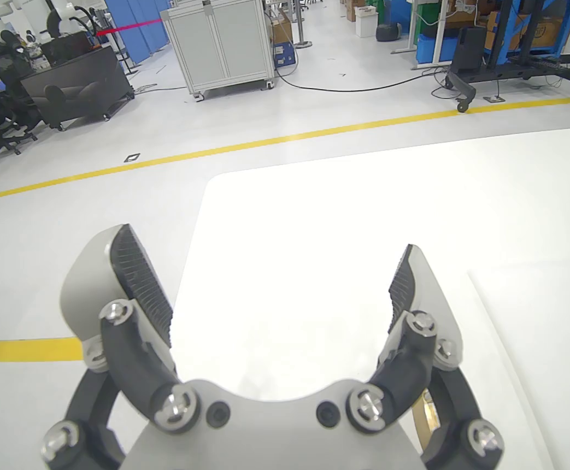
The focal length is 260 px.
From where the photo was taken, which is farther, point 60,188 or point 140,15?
point 140,15

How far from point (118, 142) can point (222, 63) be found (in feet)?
4.222

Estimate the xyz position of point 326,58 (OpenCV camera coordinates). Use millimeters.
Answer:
(507, -2155, 3140)

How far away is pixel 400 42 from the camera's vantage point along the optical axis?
10.207ft

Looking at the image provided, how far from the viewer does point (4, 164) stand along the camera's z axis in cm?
271.7

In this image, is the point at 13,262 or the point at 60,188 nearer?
the point at 13,262

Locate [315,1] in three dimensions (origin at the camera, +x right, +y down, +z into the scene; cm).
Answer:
(75.3, -583.1, 628.3)

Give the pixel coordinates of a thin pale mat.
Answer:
[568, 356]

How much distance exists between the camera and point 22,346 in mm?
1093

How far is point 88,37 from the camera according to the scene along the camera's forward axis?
2933mm

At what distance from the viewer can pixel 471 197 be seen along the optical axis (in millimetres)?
349

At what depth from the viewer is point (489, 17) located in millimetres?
1962

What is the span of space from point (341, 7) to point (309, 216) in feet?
23.464

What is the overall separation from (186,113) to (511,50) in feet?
9.941

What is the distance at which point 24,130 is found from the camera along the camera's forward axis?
3.175 metres

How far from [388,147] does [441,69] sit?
4.823ft

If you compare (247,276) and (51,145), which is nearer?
(247,276)

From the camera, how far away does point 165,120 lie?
263.1 centimetres
